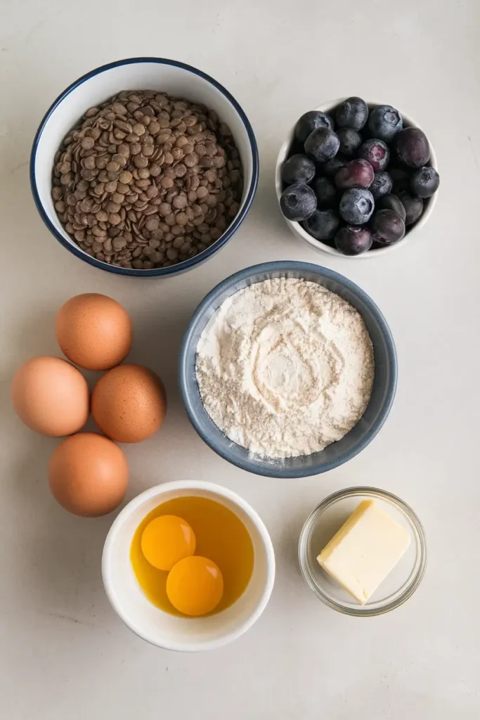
Can you measure the white ramekin near (161,620) to the pile of brown lentil near (147,181) (inches)?
The pile of brown lentil near (147,181) lies at a distance from the white ramekin near (161,620) of about 9.5 inches.

Roughly how far is the point at (218,41) from the pile of blueberry near (356,176) in the actual scene (inches)?
Straight-line distance, the point at (218,41) to the pile of blueberry near (356,176): 5.6 inches.

So how far away from us is the pile of blueberry near (356,176) in this picture (inches)?
The pile of blueberry near (356,176) is at a depth of 19.2 inches.

What's the camera's distance to the glass bowl near (329,528) (inches)?
The glass bowl near (329,528) is at a depth of 21.3 inches.

I want to know how far the white ramekin near (161,620) is from the camera. I need it in inches.
Looking through the camera, the white ramekin near (161,620) is about 20.3 inches away.

Depth reading at the white bowl with blue rim near (106,90) (inches)?
From the viewpoint of this photo, the white bowl with blue rim near (106,90) is 20.6 inches away.

